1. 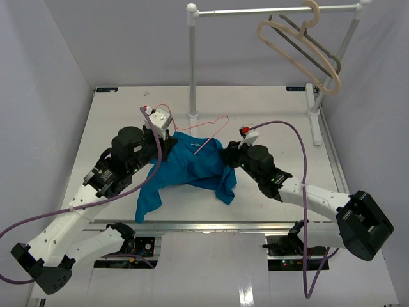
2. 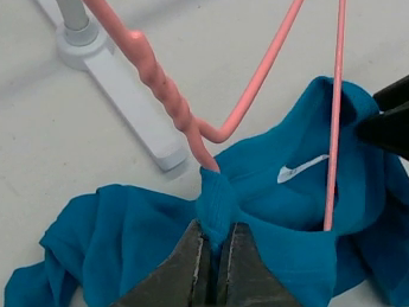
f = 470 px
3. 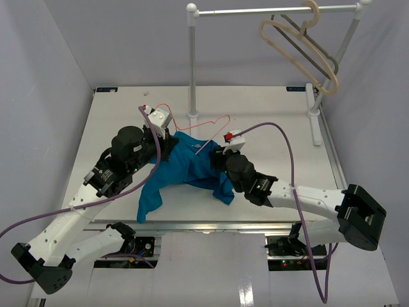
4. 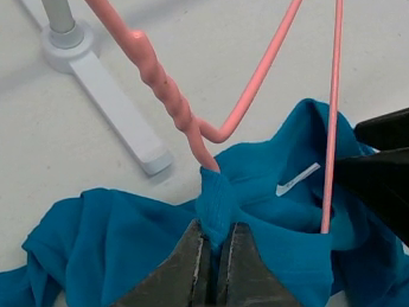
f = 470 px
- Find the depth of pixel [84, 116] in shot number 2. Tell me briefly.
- Roughly 511 mm from the viewpoint.
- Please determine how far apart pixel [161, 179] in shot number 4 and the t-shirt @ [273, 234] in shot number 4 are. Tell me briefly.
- My estimate is 317 mm.
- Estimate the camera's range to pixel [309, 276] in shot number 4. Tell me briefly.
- Close to 186 mm.
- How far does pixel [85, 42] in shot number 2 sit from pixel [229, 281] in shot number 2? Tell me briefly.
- 465 mm
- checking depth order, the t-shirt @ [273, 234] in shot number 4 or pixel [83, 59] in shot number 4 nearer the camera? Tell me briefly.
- The t-shirt @ [273, 234] in shot number 4 is the nearer one.
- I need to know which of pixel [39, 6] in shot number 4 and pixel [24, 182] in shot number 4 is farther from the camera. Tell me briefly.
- Pixel [39, 6] in shot number 4 is the more distant one.
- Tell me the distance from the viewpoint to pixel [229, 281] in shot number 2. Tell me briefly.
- It's 93 mm away.
